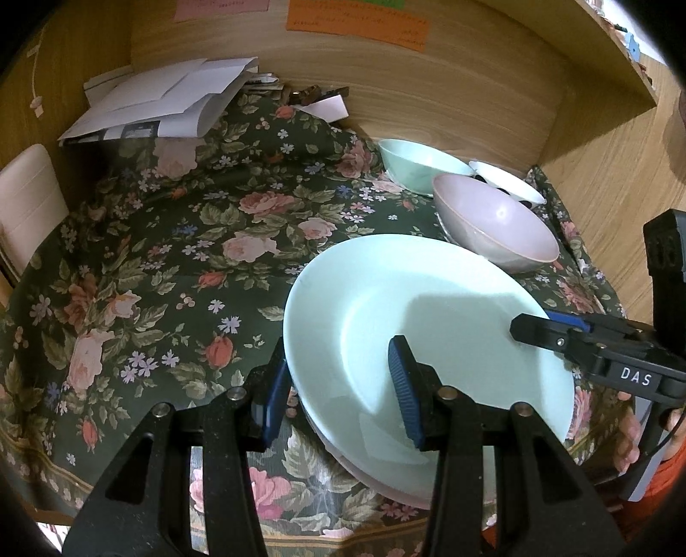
(1) the camera and the mint plate at (429,343) more than 80 millimetres apart? (yes/no)
Solution: yes
(2) The mint plate at (429,343) from the floral tablecloth at (163,266), distance? I need it in mm. Number only.
Solution: 210
(3) Please report the distance between the lens and the floral tablecloth at (163,266). I need it in mm. Number only.
Solution: 185
(4) How far away from the viewer does pixel (396,123) sit? I need it in mm. Number only.
Solution: 371
